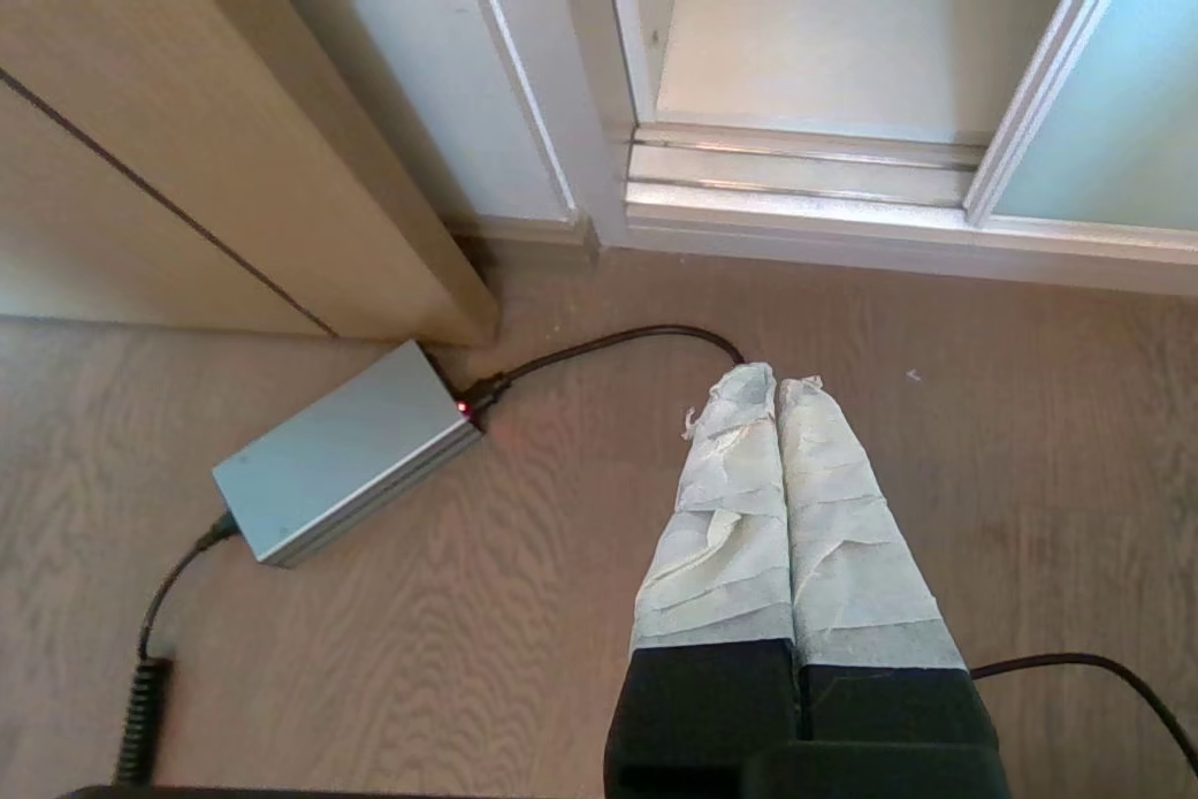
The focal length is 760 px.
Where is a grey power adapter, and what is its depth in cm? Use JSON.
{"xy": [371, 439], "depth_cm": 66.5}
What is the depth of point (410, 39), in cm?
50.1
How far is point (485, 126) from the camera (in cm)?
57.6
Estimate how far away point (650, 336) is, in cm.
74.2
